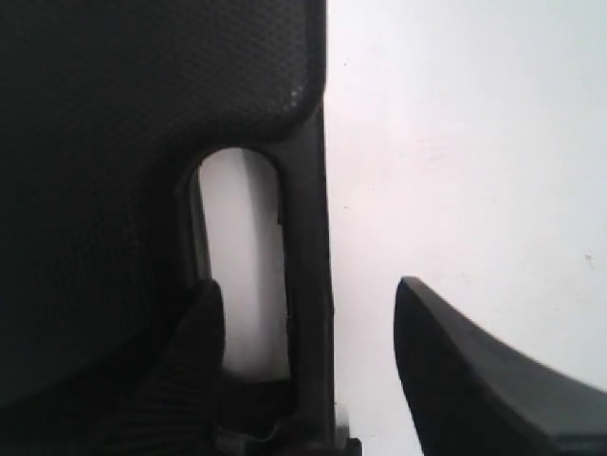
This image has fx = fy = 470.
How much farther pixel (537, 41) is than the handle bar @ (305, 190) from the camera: 3.8 cm.
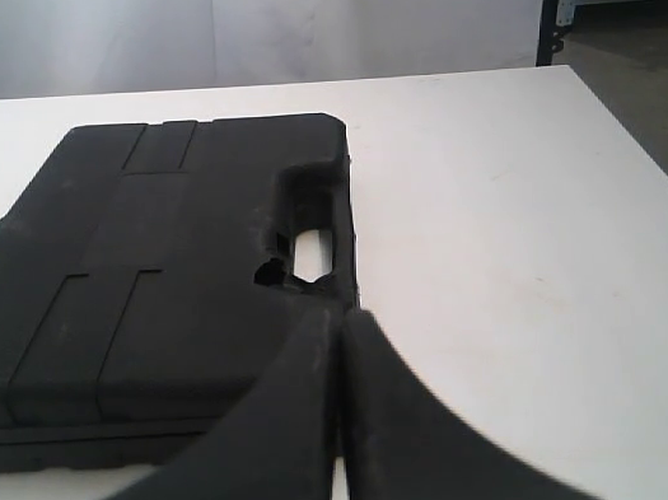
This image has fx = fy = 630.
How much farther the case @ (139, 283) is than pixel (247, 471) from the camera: 25.8 cm.
